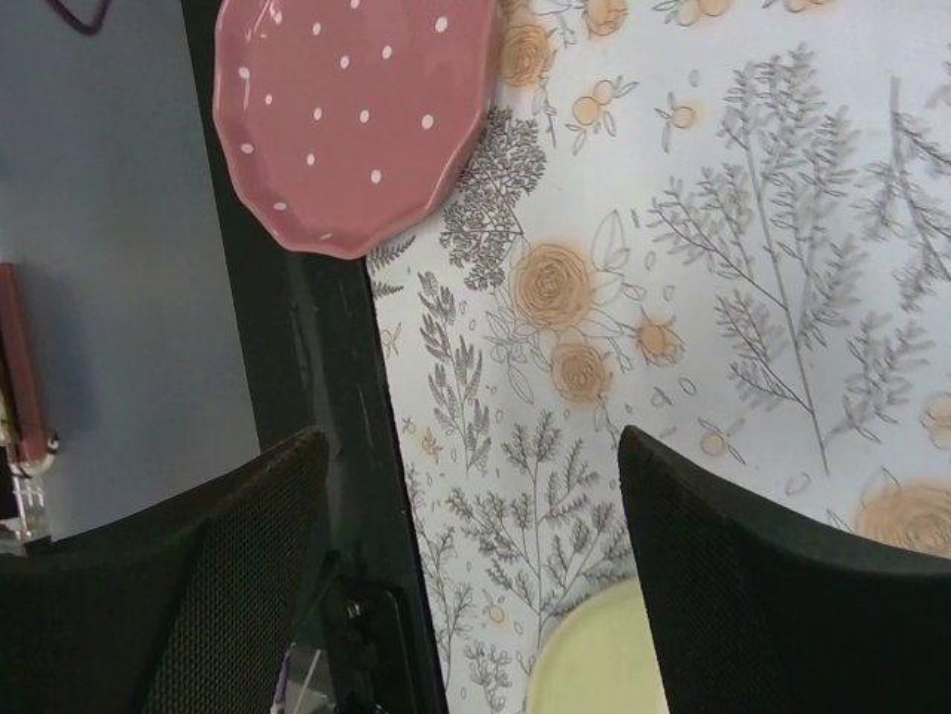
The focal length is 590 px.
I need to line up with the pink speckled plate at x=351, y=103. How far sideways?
left by 66 mm
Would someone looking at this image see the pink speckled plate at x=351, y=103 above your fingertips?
yes
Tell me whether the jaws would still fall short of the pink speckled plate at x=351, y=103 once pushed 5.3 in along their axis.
yes
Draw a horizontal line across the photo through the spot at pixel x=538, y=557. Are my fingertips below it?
no
